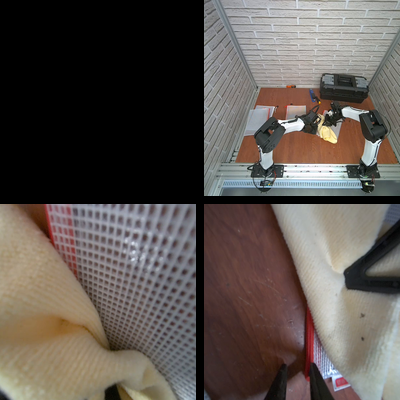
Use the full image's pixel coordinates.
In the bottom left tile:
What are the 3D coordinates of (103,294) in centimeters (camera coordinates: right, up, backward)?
(0.3, 0.4, -6.6)

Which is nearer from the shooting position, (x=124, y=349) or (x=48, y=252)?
(x=48, y=252)

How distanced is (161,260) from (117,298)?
2.6 cm

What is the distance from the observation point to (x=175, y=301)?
4.9cm

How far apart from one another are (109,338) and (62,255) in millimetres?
58

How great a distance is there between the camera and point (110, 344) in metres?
0.089

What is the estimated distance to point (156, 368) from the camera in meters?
0.076

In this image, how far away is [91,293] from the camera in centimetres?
7.2

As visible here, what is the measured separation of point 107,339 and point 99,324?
1.6 cm

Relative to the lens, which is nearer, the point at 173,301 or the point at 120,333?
the point at 173,301

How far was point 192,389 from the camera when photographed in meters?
0.068

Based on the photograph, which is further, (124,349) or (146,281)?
(124,349)

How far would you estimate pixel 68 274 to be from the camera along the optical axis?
0.211 ft

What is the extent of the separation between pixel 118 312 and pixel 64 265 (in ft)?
0.122

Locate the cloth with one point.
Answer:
(26,306)

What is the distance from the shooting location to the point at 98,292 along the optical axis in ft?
0.221

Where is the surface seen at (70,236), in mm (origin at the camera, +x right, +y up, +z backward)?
(-13, 28, -56)

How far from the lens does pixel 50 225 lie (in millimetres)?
58
